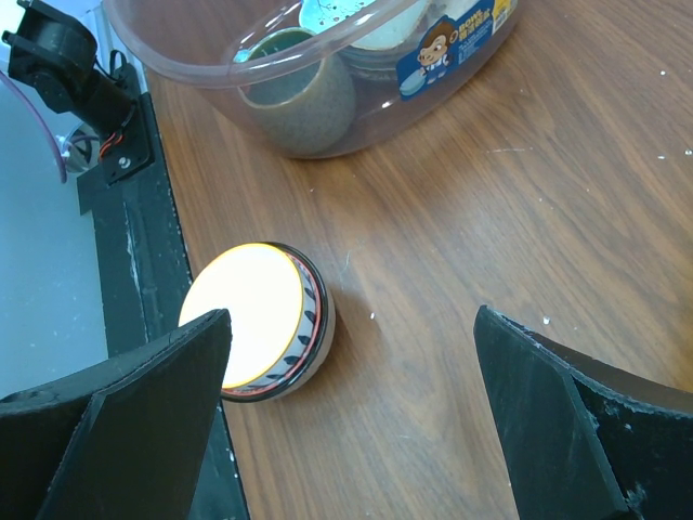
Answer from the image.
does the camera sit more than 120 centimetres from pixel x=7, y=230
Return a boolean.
False
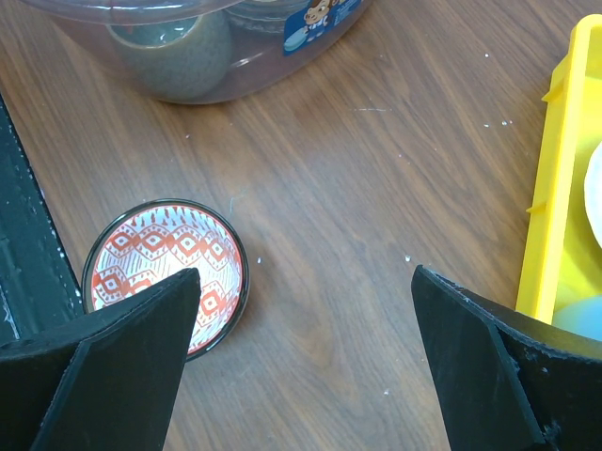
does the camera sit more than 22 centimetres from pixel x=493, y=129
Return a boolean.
True
